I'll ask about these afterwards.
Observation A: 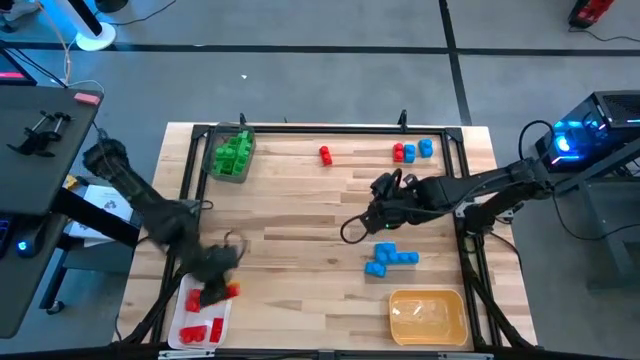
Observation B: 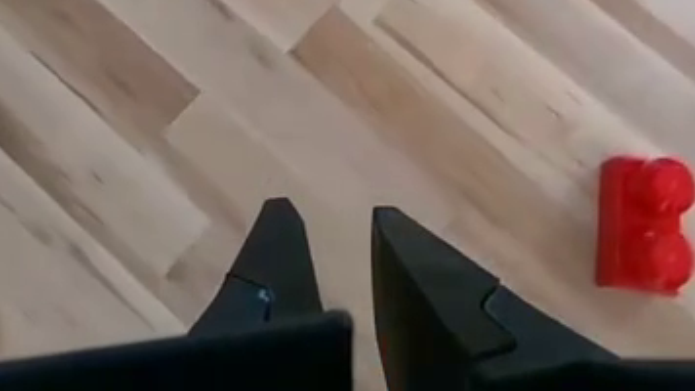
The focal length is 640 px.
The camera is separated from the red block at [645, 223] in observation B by 29.0 centimetres.
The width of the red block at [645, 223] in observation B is 3.7 centimetres.
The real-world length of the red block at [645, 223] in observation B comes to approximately 6.1 centimetres.
